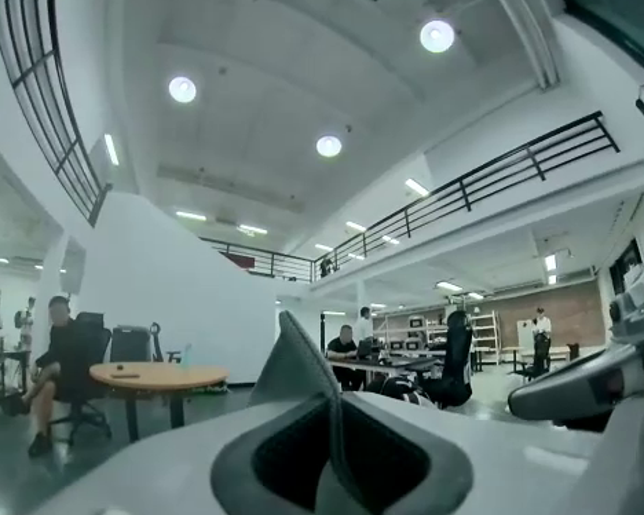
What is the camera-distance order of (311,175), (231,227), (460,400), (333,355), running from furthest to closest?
(231,227) → (311,175) → (333,355) → (460,400)

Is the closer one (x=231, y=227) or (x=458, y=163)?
(x=458, y=163)

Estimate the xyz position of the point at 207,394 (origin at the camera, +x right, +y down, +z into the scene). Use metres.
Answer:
(-1.898, 2.141, 2.669)

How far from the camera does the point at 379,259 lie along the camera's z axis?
4023 mm

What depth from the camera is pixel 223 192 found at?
6458mm

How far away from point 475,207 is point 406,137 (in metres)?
2.40

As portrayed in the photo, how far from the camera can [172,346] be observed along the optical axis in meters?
2.85

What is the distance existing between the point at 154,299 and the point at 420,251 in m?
4.58

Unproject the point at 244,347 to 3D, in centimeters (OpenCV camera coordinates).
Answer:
(-149.4, 167.0, 356.2)

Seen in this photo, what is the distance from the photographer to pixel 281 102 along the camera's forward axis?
160.78 inches

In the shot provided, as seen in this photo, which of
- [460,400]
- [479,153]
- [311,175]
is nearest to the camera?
[460,400]

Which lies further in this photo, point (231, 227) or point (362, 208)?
point (231, 227)

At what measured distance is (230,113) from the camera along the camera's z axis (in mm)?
4203

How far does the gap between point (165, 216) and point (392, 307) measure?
5.81 m

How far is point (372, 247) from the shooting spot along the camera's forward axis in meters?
5.15

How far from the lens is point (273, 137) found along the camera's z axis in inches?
191.62

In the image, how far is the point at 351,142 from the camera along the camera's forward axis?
497.5cm

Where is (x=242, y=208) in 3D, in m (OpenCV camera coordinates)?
(-2.823, -1.795, 7.266)

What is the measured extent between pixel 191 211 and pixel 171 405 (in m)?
7.69

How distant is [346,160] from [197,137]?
389.4 centimetres

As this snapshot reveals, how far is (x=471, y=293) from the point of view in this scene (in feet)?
16.94

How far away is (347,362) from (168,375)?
1.74 meters

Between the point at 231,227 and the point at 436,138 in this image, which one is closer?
the point at 436,138
